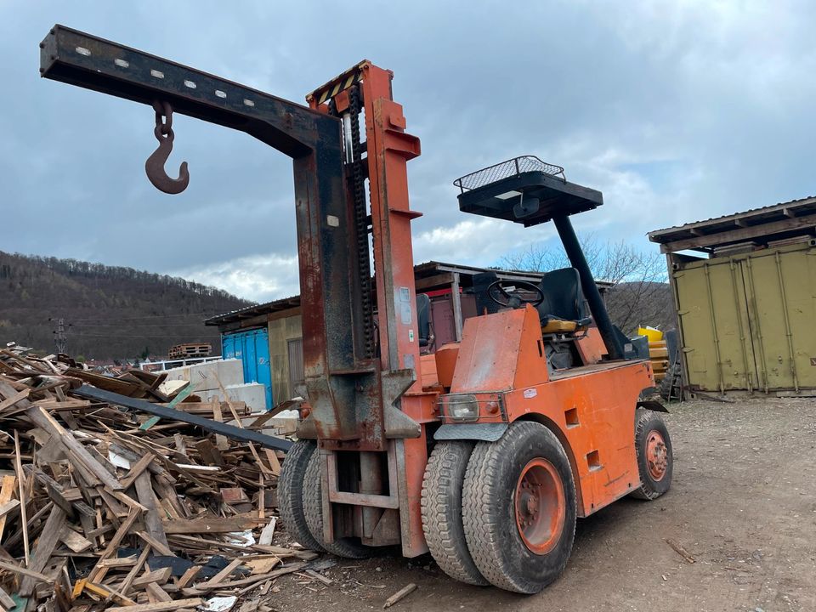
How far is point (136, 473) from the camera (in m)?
5.500
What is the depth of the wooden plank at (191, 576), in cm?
441.0
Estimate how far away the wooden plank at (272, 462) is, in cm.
734.2
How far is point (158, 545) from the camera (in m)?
4.736
